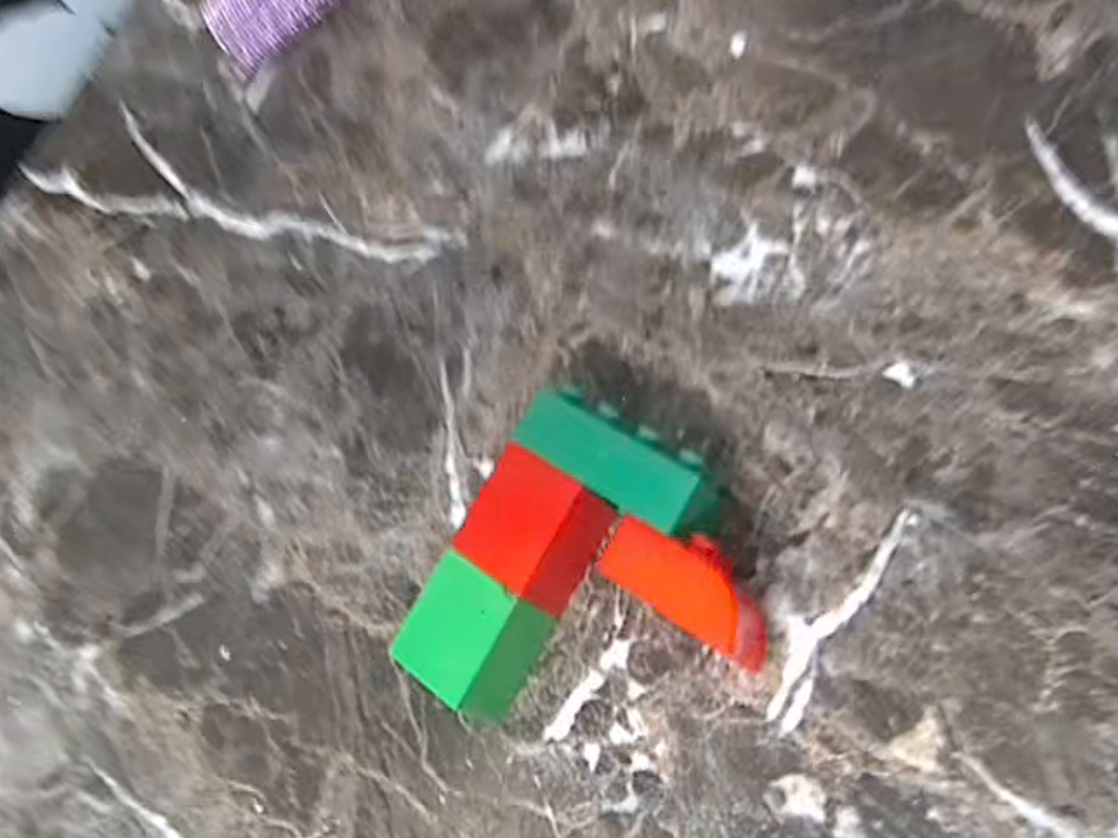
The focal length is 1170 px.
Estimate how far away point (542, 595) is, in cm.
37.4
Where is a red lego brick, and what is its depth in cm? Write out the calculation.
Pixel: (533, 533)
Endpoints: (501, 584), (567, 474)
Size in the image = √((567 − 501)² + (584 − 474)²) = 128 px
Real size ≈ 3.9 cm
Distance from the camera = focal length × real size / size in the image = 1170 × 3.9 / 128 = 35.6 cm
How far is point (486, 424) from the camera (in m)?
0.43
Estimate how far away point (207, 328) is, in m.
0.52
